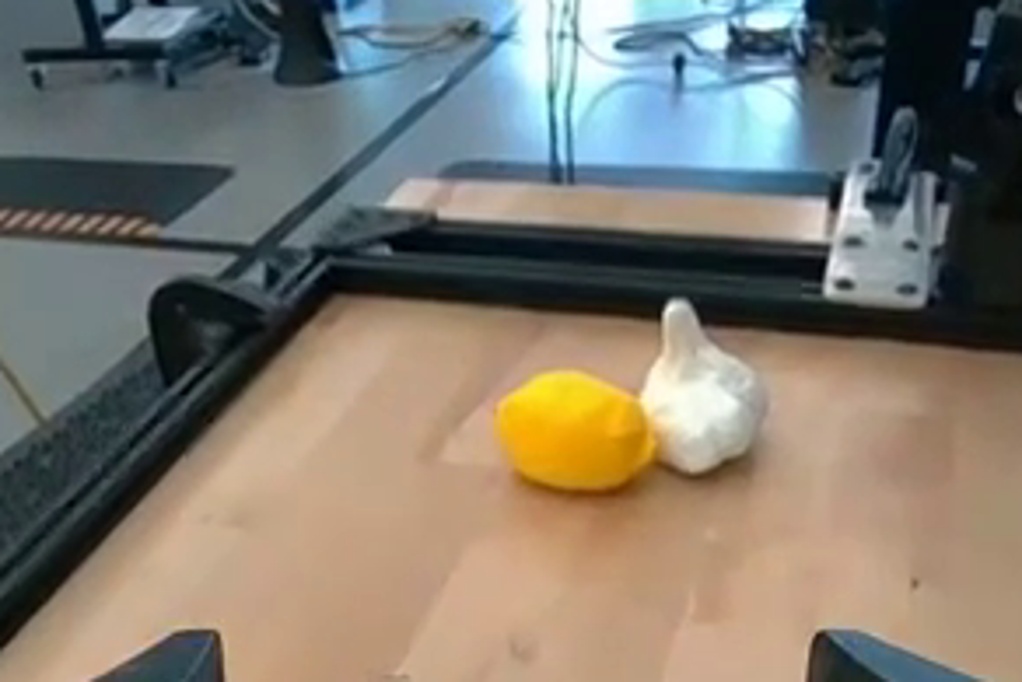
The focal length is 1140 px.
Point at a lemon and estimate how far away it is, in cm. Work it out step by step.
Location: (575, 435)
Endpoints: (498, 431), (652, 431)
Apparent size = 652 - 498 = 154 px
True size: about 6.6 cm
Distance from the camera = focal length * true size / apparent size = 1140 * 6.6 / 154 = 48.9 cm
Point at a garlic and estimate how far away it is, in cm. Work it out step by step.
Location: (701, 386)
Endpoints: (657, 362), (744, 453)
Apparent size = sqrt((744 - 657)^2 + (453 - 362)^2) = 126 px
True size: about 5.4 cm
Distance from the camera = focal length * true size / apparent size = 1140 * 5.4 / 126 = 48.9 cm
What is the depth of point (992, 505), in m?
0.463
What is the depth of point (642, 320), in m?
0.621
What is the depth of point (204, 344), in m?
0.628
